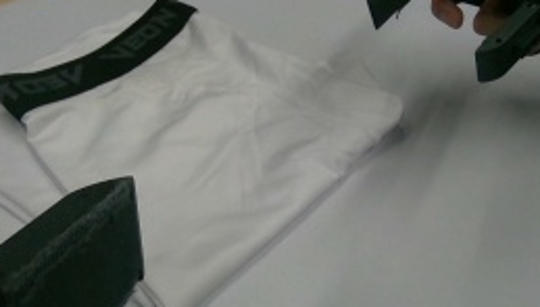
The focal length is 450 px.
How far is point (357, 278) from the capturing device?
0.753 ft

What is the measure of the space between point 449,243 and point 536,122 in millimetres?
175

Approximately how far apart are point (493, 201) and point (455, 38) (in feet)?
0.77

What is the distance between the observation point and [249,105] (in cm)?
32.0

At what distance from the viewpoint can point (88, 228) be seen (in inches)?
2.85

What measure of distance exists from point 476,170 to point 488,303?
10.7 centimetres

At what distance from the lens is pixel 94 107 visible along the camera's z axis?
30.9 centimetres

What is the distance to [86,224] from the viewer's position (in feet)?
0.24

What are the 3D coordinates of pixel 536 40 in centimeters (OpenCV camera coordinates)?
(13.9, -5.9, 22.5)

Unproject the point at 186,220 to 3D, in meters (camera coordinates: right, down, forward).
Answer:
(-0.044, 0.036, 0.246)

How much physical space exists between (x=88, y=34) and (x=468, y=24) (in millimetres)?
384

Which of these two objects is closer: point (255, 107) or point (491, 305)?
point (491, 305)

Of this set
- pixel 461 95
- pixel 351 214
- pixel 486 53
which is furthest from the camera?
pixel 461 95

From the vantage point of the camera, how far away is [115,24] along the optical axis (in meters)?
0.41

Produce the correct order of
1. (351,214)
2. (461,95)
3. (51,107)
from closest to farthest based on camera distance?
(351,214), (51,107), (461,95)

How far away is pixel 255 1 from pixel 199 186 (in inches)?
10.85

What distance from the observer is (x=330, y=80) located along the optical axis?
0.34 metres

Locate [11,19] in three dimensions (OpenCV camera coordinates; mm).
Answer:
(-216, -112, 403)

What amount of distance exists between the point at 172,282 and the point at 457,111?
26.0cm

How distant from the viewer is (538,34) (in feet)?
0.73

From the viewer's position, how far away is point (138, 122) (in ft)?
1.00

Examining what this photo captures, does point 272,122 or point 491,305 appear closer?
point 491,305

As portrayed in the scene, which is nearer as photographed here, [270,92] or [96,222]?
[96,222]
